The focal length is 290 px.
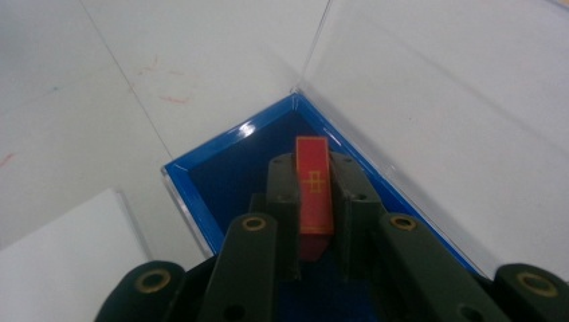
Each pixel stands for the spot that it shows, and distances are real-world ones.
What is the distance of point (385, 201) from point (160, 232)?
0.11m

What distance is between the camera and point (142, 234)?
0.14 m

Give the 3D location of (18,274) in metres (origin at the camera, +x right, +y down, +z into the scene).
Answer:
(-0.123, 0.053, 0.134)

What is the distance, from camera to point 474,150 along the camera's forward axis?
0.528 feet

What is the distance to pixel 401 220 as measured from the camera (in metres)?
0.07

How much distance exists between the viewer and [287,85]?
0.19m

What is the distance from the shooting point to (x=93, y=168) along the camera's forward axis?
164 millimetres

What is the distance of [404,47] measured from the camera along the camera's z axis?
0.20 meters

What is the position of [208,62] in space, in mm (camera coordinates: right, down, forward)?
(-52, -68, 202)

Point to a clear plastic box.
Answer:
(431, 121)

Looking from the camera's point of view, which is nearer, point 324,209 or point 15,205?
point 324,209

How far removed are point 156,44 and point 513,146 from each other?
0.787 ft

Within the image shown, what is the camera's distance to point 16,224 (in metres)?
0.15

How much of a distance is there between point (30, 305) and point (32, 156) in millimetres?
86

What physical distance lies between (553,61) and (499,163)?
97 millimetres

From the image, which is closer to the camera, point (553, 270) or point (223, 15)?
point (553, 270)

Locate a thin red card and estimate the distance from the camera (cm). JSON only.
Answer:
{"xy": [312, 192], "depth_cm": 9.1}

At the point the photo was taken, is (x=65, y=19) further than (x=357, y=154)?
Yes

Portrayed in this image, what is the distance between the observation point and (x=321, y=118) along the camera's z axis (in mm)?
153
